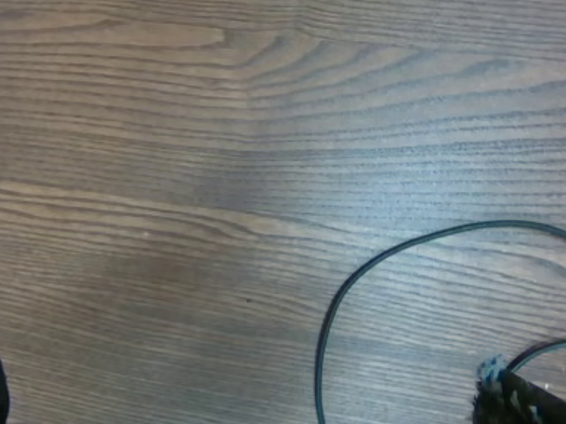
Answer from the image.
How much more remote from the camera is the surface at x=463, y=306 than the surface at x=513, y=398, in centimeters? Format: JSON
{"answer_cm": 22.8}
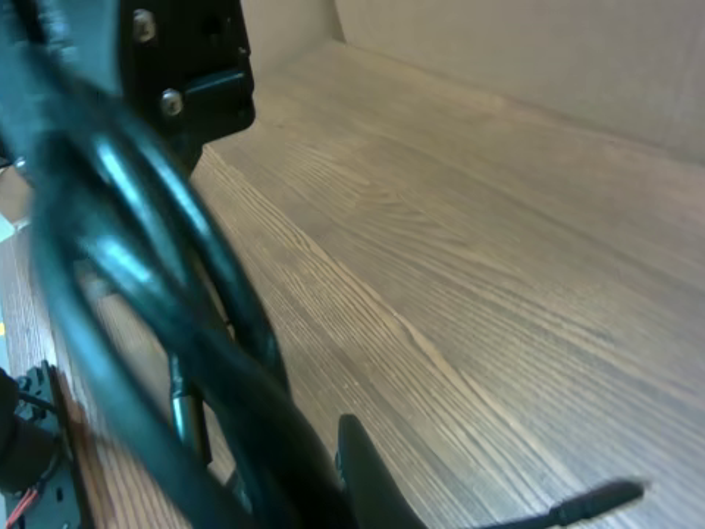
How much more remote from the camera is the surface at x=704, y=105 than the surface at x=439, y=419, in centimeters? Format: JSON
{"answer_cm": 8.5}
